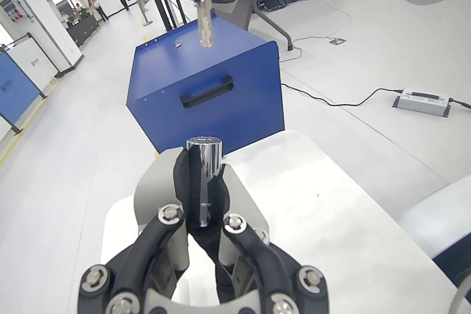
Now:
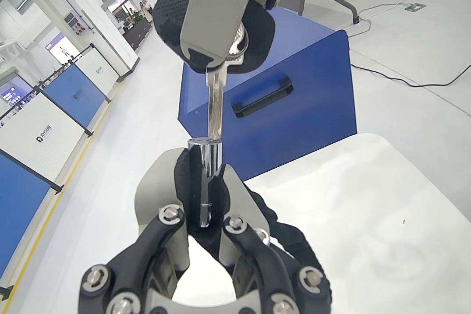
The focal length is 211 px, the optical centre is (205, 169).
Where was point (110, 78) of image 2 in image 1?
[47, 72]
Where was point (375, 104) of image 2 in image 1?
[302, 117]
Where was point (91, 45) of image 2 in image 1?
[28, 35]
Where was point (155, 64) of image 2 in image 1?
[100, 64]
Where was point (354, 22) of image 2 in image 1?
[288, 49]
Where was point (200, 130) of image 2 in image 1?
[149, 119]
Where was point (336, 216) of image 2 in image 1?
[267, 194]
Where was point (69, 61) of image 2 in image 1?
[0, 49]
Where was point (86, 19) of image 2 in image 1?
[26, 7]
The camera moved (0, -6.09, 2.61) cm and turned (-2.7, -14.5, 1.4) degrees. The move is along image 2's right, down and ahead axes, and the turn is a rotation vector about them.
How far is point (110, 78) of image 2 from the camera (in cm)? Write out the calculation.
In image 1: (47, 72)
Lens distortion: too large to triangulate
Depth ≈ 548.0 cm
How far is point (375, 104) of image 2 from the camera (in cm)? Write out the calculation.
In image 1: (302, 117)
Lens distortion: too large to triangulate
Depth ≈ 125.6 cm
